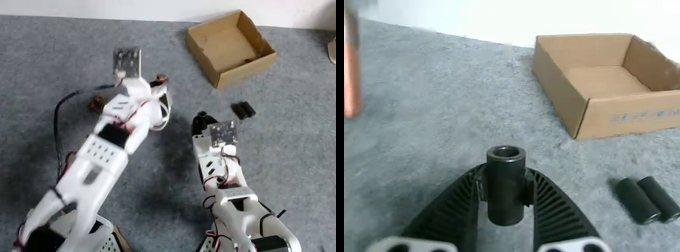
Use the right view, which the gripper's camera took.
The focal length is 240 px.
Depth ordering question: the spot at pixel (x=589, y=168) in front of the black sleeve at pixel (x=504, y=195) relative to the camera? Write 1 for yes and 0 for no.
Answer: 0
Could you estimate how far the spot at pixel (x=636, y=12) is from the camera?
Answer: roughly 34.6 cm
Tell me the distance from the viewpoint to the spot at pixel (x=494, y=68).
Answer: roughly 35.0 cm
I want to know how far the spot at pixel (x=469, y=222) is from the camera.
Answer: roughly 8.7 cm
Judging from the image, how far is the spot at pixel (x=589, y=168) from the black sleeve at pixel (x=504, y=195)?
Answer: roughly 13.2 cm
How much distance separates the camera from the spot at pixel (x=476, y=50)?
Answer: roughly 39.0 cm
